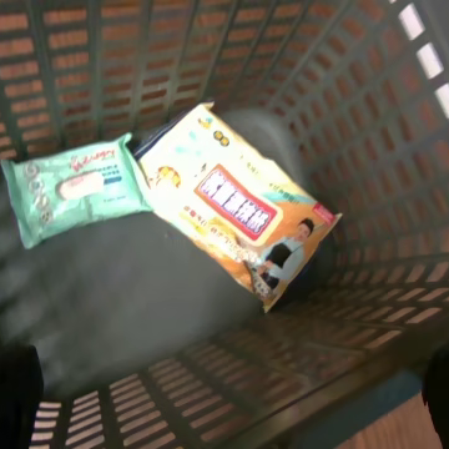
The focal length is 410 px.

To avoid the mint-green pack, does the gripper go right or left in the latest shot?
right
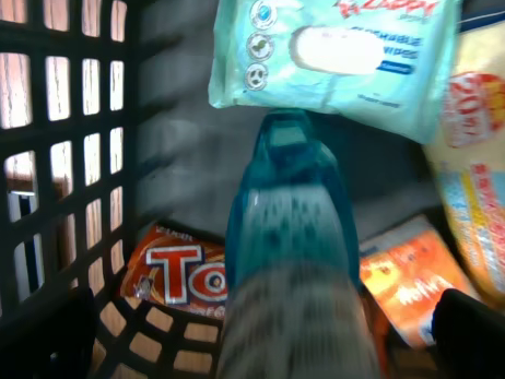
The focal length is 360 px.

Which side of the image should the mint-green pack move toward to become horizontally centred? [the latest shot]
left
